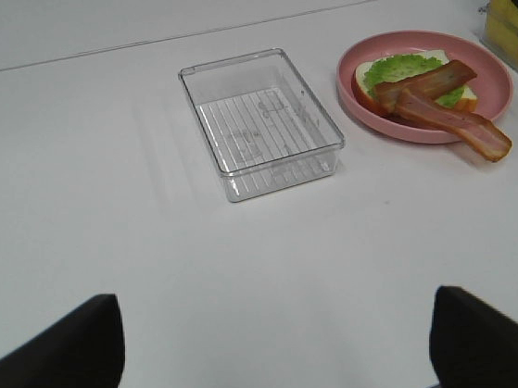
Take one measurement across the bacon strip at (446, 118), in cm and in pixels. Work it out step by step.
Actual size ≈ 13.0 cm
Endpoints: (400, 95), (509, 150)
Size in the image = √((509 − 400)² + (150 − 95)²) = 122 px
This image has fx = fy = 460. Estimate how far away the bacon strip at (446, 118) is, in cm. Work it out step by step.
Distance from the camera = focal length × actual size / size in the image = 460 × 13.0 / 122 = 49.0 cm
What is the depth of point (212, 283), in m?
0.41
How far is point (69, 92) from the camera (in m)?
0.60
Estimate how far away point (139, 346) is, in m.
0.37
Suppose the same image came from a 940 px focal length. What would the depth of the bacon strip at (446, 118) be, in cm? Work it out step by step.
Distance from the camera = focal length × actual size / size in the image = 940 × 13.0 / 122 = 100.2 cm
